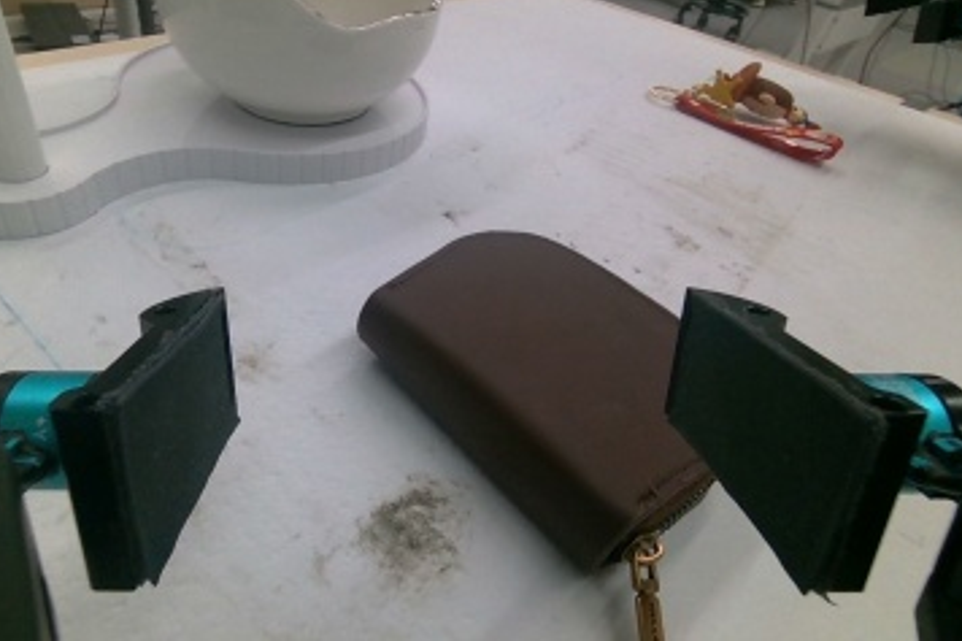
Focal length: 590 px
Seen from the camera, the brown pouch lies at a depth of 17.8 cm.
In reality, the brown pouch is 10.8 cm wide.
The distance between the camera and the white bowl comes out to 24.8 cm.
